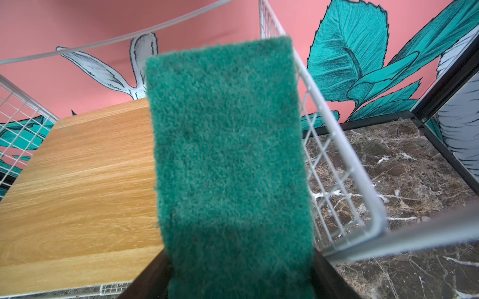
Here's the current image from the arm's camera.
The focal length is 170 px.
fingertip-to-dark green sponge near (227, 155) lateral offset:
Left by 0.3 cm
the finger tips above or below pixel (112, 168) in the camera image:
Below
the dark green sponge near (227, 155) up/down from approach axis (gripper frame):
Up by 5.6 cm
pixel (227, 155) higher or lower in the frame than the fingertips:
Higher
